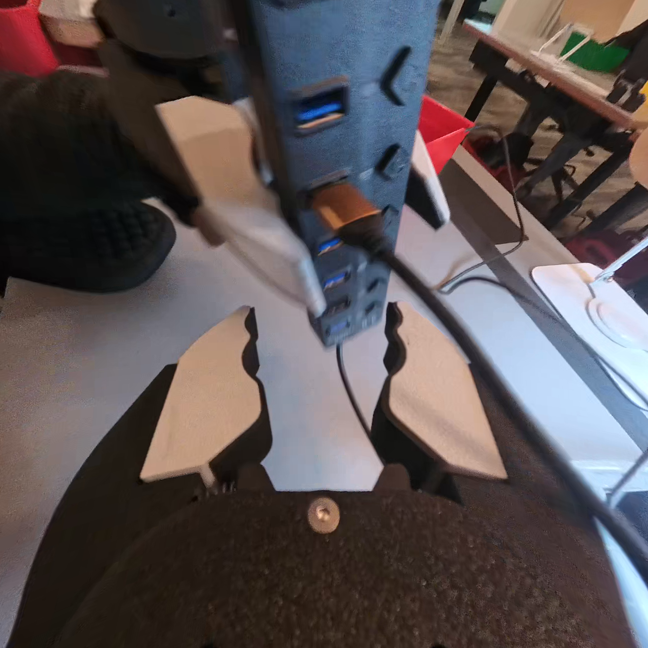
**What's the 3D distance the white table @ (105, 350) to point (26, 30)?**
About 58.4 cm.

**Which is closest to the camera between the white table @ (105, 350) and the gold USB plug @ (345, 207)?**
The gold USB plug is closest.

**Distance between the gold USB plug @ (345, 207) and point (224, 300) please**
approx 23.6 cm

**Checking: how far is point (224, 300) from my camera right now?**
About 28.6 cm from the camera.

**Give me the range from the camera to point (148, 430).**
Roughly 6.8 cm.

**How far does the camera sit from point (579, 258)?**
About 139.4 cm from the camera.

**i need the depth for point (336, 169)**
8.0 cm from the camera.

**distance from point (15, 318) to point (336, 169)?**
Somewhere around 31.5 cm.

